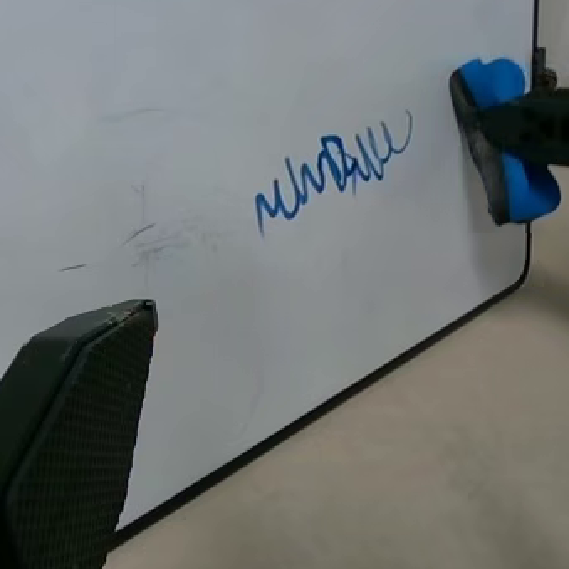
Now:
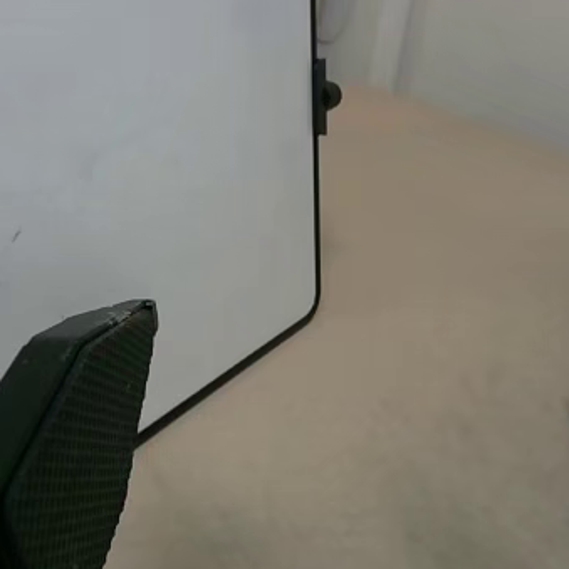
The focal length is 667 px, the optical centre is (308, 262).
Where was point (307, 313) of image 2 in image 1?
[513, 276]
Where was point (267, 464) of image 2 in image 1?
[477, 420]
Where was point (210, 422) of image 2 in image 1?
[420, 375]
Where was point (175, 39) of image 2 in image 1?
[415, 2]
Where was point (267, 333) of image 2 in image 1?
[474, 294]
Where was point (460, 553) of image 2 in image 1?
out of view
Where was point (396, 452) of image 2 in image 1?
out of view
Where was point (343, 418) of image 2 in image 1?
[551, 384]
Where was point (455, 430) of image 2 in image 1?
out of view
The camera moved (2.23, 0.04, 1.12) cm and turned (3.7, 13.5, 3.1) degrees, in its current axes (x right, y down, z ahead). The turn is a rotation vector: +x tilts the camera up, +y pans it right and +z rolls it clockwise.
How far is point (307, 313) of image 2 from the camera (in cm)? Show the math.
Match in image 1: (513, 276)
Lens distortion: small
With the camera's turn undone = (513, 276) rotated by (-3.7, -13.5, -3.1) degrees = (352, 311)
Shift in x = 352 − 307 = 45 px
Pixels from centre = 352 − 308 = 44 px
Depth = (focal length × move right − pixels from centre × move ahead) / shift = (667 × 2.23 − 44 × 1.12) / 45 = (1487.41 − 49.28) / 45 = 1438.13 / 45 = 32.0 cm
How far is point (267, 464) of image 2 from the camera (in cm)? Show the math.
Match in image 1: (477, 420)
Lens distortion: small
With the camera's turn undone = (477, 420) rotated by (-3.7, -13.5, -3.1) degrees = (327, 455)
Shift in x = 327 − 267 = 60 px
Pixels from centre = 327 − 308 = 19 px
Depth = (focal length × move right − pixels from centre × move ahead) / shift = (667 × 2.23 − 19 × 1.12) / 60 = (1487.41 − 21.28) / 60 = 1466.13 / 60 = 24.4 cm
